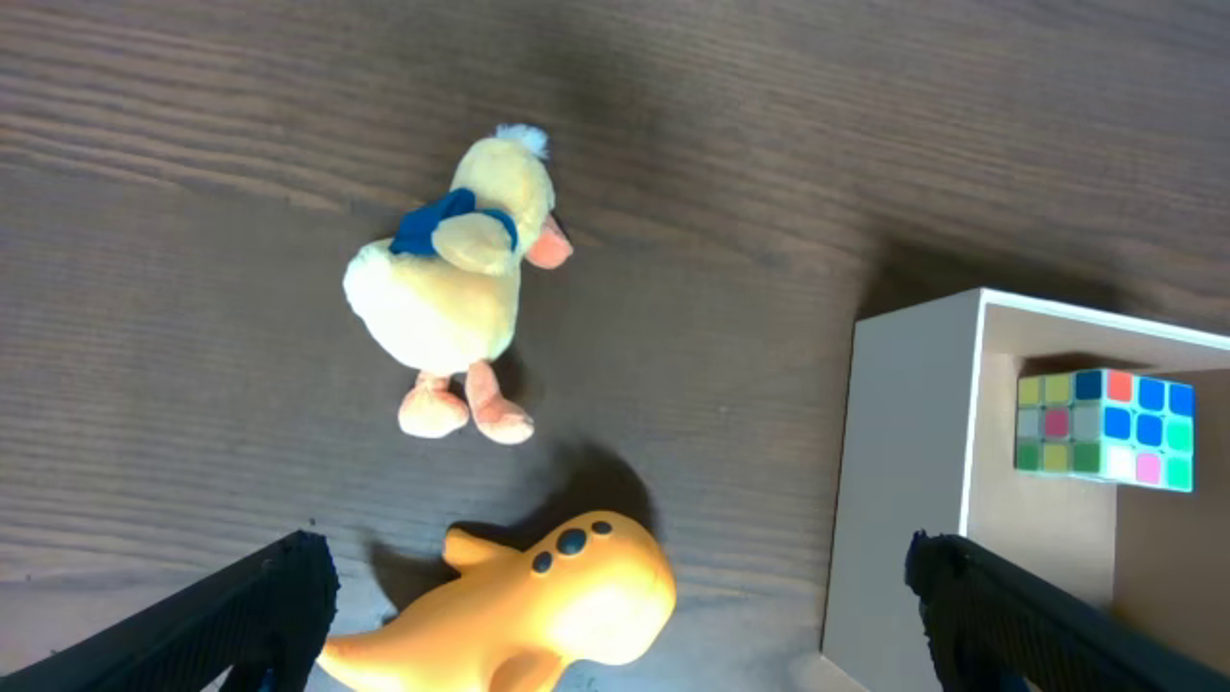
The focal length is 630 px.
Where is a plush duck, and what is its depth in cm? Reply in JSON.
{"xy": [433, 277], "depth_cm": 26.2}
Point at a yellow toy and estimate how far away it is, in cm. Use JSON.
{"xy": [558, 604], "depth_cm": 25.8}
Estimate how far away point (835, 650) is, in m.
0.32
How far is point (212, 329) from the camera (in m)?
0.30
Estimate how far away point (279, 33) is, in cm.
32.3
